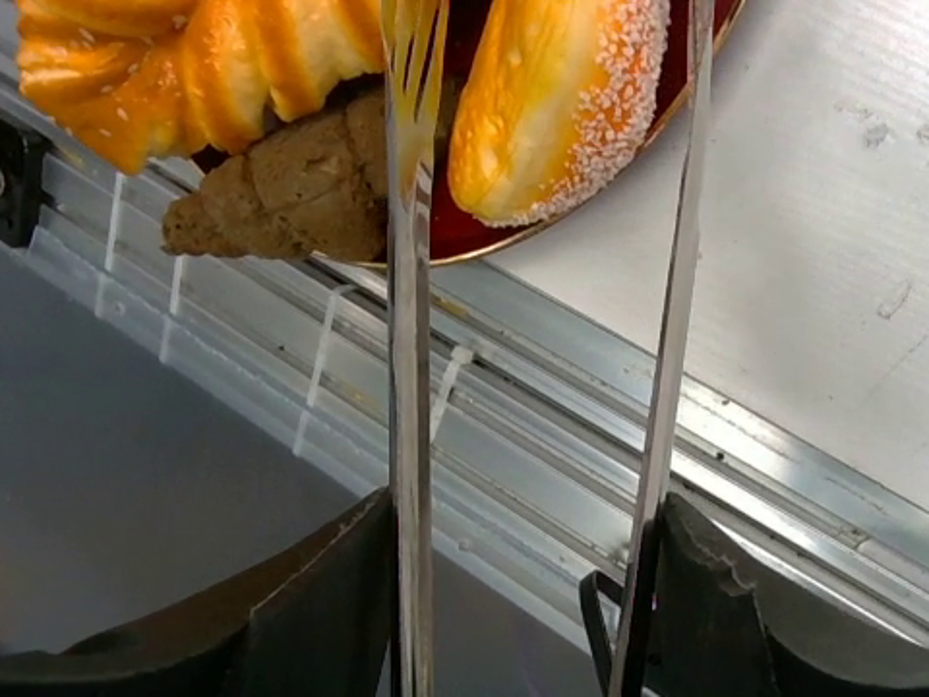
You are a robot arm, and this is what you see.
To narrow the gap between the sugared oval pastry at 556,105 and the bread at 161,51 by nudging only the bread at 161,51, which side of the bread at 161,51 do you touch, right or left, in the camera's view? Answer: Left
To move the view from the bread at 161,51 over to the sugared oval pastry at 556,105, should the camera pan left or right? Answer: Right
